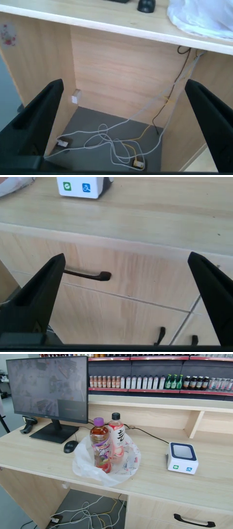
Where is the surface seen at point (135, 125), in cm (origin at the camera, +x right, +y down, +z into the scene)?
(14.2, 29.4, 122.6)

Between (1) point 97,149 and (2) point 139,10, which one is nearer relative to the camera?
(2) point 139,10

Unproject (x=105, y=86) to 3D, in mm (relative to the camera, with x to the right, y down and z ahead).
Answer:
(-78, -4, 1123)

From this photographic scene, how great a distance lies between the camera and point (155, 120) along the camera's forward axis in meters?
1.216

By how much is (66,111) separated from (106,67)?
437mm

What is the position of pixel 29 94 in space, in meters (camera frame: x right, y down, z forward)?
(-0.404, 0.033, 0.728)

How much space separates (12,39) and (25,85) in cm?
20.6

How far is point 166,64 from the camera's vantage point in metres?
0.909

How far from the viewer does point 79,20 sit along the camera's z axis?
1.178ft

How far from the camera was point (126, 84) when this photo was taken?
107.2cm

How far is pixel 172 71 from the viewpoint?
93.0 cm

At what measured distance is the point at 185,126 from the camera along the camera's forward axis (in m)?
0.808

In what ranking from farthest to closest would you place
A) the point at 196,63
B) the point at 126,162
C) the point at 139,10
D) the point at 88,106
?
the point at 88,106, the point at 126,162, the point at 196,63, the point at 139,10

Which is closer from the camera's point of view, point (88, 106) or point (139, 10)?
point (139, 10)

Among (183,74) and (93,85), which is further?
(93,85)

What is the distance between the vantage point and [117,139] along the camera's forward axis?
1.153m

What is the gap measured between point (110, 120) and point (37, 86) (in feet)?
2.133

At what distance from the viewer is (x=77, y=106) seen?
1301 mm

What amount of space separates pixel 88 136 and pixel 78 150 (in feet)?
0.370

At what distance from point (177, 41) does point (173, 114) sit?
30.68 inches

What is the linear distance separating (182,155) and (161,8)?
0.658 meters

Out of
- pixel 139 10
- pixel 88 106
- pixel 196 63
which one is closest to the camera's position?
pixel 139 10

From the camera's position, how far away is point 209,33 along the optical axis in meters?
0.362
